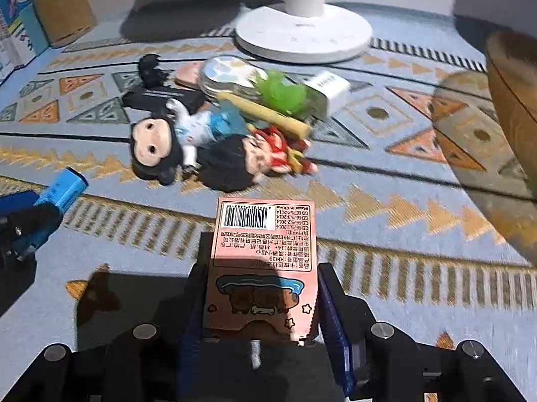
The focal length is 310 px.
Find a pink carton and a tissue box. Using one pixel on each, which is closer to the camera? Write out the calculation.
Pink carton: pixel (261, 275), depth ~ 10.5 cm
Tissue box: pixel (329, 91), depth ~ 21.4 cm
Compare the depths: 10.5 < 21.4
Answer: pink carton
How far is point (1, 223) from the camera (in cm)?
12.7
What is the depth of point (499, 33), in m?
0.198
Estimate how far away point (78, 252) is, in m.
0.177
